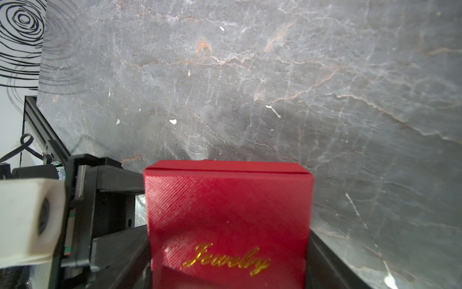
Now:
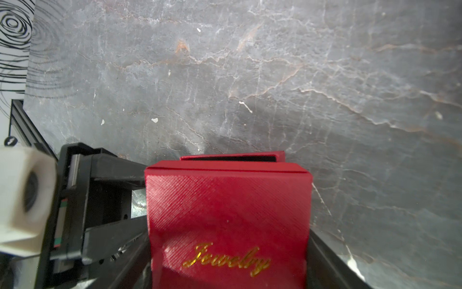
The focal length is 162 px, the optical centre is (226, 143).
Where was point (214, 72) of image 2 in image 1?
[238, 74]
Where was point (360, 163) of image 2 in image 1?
[403, 176]
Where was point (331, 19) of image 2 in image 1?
[375, 18]
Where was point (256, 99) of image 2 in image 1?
[285, 103]
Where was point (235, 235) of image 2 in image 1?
moved
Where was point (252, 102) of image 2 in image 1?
[280, 107]
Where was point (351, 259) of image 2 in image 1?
[389, 275]
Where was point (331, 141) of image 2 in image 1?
[371, 151]
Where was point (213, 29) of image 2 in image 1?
[238, 28]
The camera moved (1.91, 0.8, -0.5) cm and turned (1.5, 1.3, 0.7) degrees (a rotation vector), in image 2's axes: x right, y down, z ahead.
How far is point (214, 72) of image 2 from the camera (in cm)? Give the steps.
Same point in image 1: (238, 74)
Lens distortion: small
Without the rotation = (238, 74) rotated by (-1.5, -1.3, -0.7) degrees = (233, 79)
Shift in x = 233 - 214 = 19 px
Pixels from centre = 233 - 226 = 7 px
Depth = (focal length × move right - pixels from centre × move ahead) / shift = (162 × 1.91 - 7 × (-0.5)) / 19 = (309.42 - (-3.5)) / 19 = 312.92 / 19 = 16.5 cm
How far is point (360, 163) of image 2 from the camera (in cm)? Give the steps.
Same point in image 1: (403, 176)
Lens distortion: small
Without the rotation = (403, 176) rotated by (-1.5, -1.3, -0.7) degrees = (396, 177)
Shift in x = 396 - 360 = 36 px
Pixels from centre = 396 - 226 = 170 px
Depth = (focal length × move right - pixels from centre × move ahead) / shift = (162 × 1.91 - 170 × (-0.5)) / 36 = (309.42 - (-85)) / 36 = 394.42 / 36 = 11.0 cm
